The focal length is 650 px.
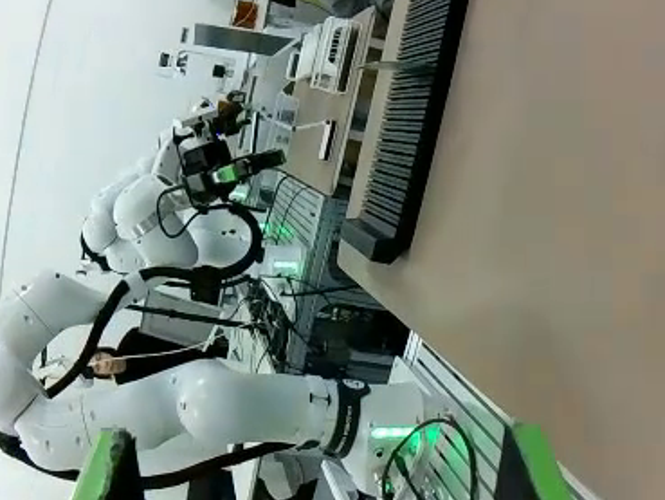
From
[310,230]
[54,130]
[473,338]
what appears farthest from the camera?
[54,130]

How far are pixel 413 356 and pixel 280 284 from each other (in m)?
1.097

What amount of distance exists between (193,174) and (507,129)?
21.58 inches

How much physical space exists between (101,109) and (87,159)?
429 millimetres

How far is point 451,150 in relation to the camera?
2.555 ft

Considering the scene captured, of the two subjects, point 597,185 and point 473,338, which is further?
point 473,338

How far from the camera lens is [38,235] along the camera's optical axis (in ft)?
16.400

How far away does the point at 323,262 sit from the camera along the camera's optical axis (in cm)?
207.5

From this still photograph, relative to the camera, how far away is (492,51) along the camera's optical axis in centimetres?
71.2

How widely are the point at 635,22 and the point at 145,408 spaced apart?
0.819 meters

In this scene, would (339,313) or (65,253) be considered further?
(65,253)

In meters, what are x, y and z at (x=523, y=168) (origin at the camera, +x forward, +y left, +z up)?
(0.607, -0.185, 0.078)

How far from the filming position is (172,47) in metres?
5.009

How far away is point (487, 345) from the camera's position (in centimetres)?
61.5

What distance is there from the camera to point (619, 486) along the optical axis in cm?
39.7

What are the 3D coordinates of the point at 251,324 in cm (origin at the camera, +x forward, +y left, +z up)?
(259.9, 32.7, -29.9)

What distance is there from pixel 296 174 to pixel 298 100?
0.409 m

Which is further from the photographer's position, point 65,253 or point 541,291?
point 65,253

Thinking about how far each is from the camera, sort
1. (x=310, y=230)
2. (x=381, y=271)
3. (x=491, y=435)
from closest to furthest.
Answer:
(x=491, y=435) → (x=381, y=271) → (x=310, y=230)

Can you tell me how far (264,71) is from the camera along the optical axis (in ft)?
11.953

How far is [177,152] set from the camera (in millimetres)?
1026

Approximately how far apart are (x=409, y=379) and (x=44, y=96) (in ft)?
15.342

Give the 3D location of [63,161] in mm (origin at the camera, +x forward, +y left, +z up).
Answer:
(4951, 2184, 728)
